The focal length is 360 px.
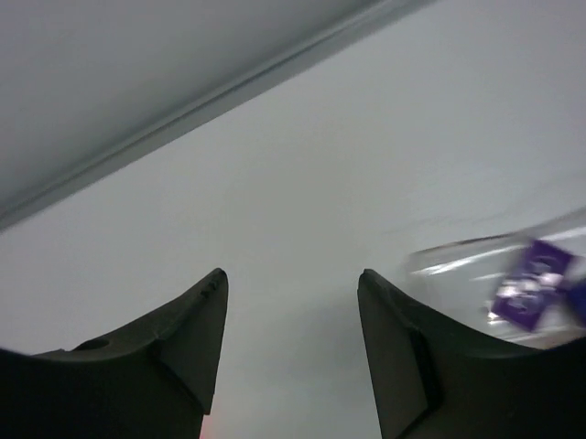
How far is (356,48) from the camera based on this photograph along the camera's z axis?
0.374 metres

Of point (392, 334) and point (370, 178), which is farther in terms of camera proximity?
point (370, 178)

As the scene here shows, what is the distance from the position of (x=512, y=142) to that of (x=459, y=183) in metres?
0.053

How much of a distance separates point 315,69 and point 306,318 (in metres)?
0.261

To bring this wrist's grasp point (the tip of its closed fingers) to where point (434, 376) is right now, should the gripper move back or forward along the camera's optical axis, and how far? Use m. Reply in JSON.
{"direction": "back", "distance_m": 0.080}

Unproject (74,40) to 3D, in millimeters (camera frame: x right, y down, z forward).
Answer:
(-232, -189, 370)

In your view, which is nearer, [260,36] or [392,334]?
[392,334]

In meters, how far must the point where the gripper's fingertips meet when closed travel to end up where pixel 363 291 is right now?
0.030

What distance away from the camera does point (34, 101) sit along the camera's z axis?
16.84 inches

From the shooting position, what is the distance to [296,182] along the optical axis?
1.215 ft

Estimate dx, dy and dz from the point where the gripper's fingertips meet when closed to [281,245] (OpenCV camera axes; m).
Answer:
(-0.014, 0.000, 0.214)

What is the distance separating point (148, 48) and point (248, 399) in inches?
15.28

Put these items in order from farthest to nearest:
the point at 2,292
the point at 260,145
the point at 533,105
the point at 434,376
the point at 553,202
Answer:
1. the point at 2,292
2. the point at 260,145
3. the point at 533,105
4. the point at 553,202
5. the point at 434,376

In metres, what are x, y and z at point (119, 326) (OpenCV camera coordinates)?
(-0.214, 0.125, 0.430)

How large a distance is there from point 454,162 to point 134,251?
0.374m

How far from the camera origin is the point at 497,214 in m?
0.288

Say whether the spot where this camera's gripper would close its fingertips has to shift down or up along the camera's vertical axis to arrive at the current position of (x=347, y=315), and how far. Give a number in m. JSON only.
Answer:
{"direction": "down", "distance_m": 0.060}

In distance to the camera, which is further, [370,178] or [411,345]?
[370,178]

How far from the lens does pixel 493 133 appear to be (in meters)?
0.302

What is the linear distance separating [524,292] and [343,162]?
0.187m

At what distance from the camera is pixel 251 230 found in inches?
14.97

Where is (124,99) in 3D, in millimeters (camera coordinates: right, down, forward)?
(-222, -157, 458)

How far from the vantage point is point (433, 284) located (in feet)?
0.976

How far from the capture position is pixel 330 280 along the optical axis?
1.096 feet

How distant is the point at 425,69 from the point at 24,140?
51.3cm

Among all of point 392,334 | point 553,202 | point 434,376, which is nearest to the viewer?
point 434,376

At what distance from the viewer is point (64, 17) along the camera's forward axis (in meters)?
0.347
